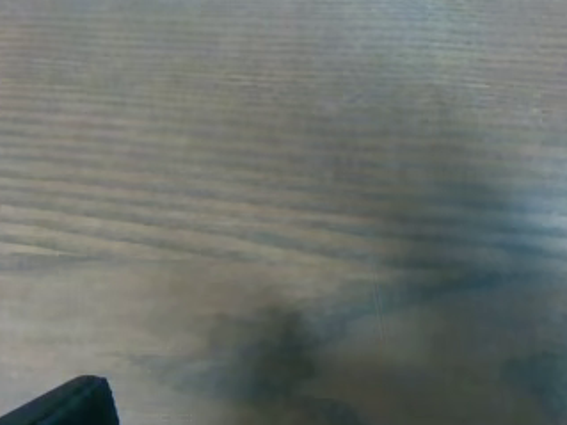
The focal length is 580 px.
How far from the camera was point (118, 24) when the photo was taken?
10.69 inches

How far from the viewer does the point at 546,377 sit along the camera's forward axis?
171 millimetres

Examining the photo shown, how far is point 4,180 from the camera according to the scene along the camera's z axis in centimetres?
24.5

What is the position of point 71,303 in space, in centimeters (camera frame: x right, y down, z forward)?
(-7.2, 3.2, 21.5)

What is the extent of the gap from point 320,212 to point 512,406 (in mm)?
92

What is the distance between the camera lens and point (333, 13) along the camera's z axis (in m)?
0.252

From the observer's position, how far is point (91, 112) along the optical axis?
0.826 feet

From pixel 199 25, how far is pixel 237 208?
94 millimetres

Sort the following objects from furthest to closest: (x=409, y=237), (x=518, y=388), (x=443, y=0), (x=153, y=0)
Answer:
(x=153, y=0)
(x=443, y=0)
(x=409, y=237)
(x=518, y=388)

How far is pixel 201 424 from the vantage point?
0.617 ft

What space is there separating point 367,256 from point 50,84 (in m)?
0.158

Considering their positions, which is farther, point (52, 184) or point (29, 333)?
point (52, 184)

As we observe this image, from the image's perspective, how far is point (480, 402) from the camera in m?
0.173

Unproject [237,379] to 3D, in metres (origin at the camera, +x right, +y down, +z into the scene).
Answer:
(-0.014, 0.054, 0.192)

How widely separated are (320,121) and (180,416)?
117 mm

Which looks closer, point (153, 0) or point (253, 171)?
point (253, 171)

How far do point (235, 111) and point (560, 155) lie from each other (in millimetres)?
128

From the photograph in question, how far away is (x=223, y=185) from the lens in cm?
22.4

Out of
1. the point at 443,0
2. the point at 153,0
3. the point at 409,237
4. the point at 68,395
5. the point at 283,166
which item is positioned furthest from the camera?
the point at 153,0

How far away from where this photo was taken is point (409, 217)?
20.4 centimetres

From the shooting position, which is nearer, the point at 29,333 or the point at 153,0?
the point at 29,333

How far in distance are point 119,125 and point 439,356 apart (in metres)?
0.156

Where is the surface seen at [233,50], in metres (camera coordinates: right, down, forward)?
(-0.020, -0.069, 0.253)
